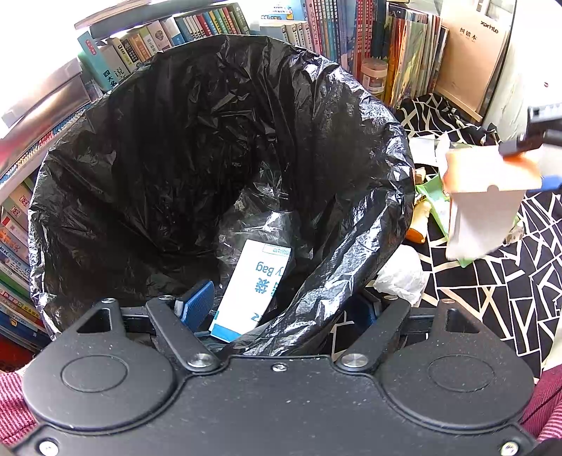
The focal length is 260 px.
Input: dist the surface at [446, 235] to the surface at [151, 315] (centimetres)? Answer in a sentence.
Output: Between the surface at [446, 235] and the surface at [151, 315], the distance is 41.0 centimeters.
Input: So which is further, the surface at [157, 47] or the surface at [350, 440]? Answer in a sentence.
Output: Between the surface at [157, 47] and the surface at [350, 440], the greater distance from the camera belongs to the surface at [157, 47].
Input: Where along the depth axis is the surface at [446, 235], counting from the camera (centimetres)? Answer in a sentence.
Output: The distance between the lens and the surface at [446, 235] is 35.0 centimeters.
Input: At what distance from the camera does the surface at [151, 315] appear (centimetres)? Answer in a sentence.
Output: The estimated depth of the surface at [151, 315] from the camera is 7.7 centimeters.
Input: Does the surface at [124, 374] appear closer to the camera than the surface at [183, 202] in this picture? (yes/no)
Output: Yes.
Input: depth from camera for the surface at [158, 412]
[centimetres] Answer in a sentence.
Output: The range from the camera to the surface at [158, 412] is 3.8 centimeters.
